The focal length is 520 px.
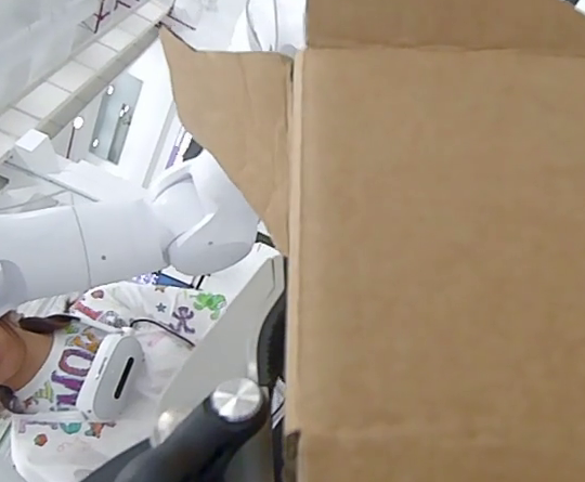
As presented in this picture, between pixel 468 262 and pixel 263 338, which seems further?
pixel 263 338

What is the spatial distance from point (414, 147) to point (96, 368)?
903 mm

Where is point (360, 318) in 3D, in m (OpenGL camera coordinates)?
(0.009, -0.010, -0.069)

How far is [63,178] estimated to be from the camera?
591.8 centimetres

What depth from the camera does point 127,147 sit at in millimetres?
6534

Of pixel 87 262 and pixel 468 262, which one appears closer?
pixel 468 262

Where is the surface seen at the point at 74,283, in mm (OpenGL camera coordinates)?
(-219, -41, -518)

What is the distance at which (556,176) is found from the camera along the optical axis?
3.46 inches

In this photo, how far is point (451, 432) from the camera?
60 millimetres

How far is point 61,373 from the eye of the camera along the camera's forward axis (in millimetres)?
907

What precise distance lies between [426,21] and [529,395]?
0.082 meters

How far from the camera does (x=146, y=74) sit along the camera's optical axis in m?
6.489

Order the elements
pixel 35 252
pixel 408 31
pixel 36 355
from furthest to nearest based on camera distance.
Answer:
pixel 36 355, pixel 35 252, pixel 408 31

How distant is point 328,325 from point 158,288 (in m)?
0.994

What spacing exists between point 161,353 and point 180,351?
0.034 m

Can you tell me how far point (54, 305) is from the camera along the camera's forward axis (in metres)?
0.980

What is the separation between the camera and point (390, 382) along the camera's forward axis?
6.3 cm

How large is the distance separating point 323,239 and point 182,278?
100.1cm

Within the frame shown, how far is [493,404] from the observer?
0.062 metres

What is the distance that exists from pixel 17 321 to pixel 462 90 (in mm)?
971

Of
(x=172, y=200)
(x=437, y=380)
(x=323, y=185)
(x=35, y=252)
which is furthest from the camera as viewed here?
(x=172, y=200)

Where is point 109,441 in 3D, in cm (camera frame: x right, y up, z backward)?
(-31.7, -34.3, -87.9)

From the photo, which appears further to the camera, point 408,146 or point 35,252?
point 35,252
